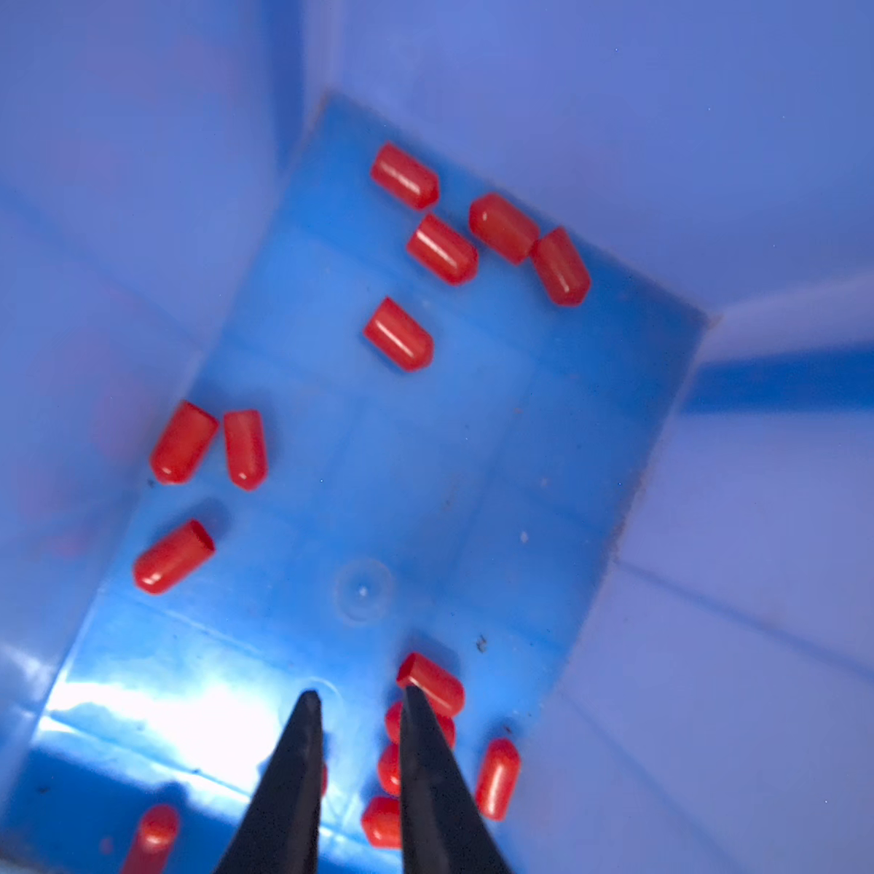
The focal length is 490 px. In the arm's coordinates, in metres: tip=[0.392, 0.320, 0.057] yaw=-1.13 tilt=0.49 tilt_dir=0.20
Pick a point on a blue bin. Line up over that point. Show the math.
Blue bin: at (819, 562)
Spot straight below the gripper: (351, 632)
Error right in the picture ≈ 0.084 m
Error up in the picture ≈ 0.029 m
Picture right, in the arm's axes = (cos(yaw), sin(yaw)) = (cos(-1.13), sin(-1.13)) = (0.427, -0.904)
Picture up, in the arm's axes = (-sin(yaw), cos(yaw)) = (0.904, 0.427)
Move = error right × picture right + error up × picture up = 0.084 × (0.427, -0.904) + 0.029 × (0.904, 0.427) = (0.062, -0.064) m
Target = tip + move = (0.392, 0.320) + (0.062, -0.064) = (0.454, 0.256) m
Length of the move = √(0.062² + (-0.064)²) = 0.089 m
Lined up to begin with (within 0.02 m)? 0.089 ≥ 0.02, so no
